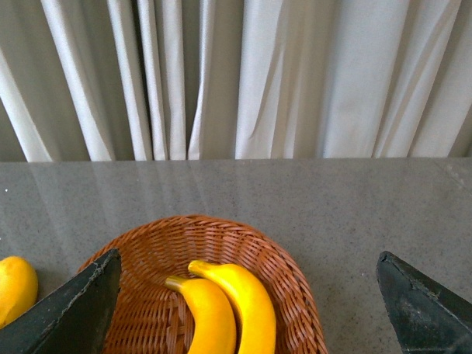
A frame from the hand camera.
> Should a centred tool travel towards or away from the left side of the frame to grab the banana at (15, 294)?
Towards
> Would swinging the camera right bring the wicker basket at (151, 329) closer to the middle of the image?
No
